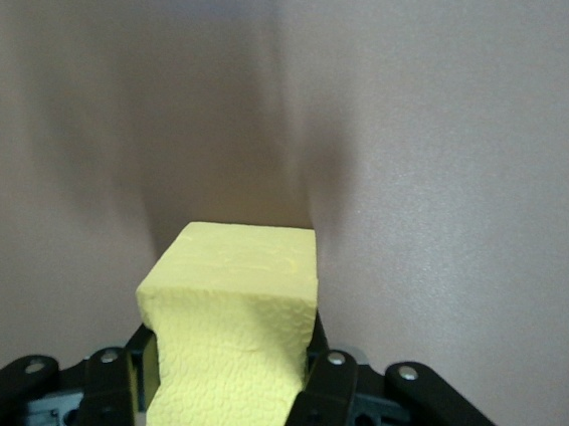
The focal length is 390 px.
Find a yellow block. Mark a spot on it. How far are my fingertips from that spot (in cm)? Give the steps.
Where the fingertips would meet: at (236, 336), depth ≈ 16.4 cm
Yellow block: at (227, 299), depth ≈ 11.8 cm
Forward = object depth − fingertip depth = 11.8 − 16.4 = -4.6 cm
Right of the fingertips ≈ 0.0 cm
Down from the fingertips ≈ -2.9 cm
Total distance = √(forward² + right² + down²) = √((-4.6)² + 0.0² + (-2.9)²) = 5.4 cm
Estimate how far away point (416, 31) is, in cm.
14.6
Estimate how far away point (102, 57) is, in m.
0.165
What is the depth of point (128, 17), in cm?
15.9
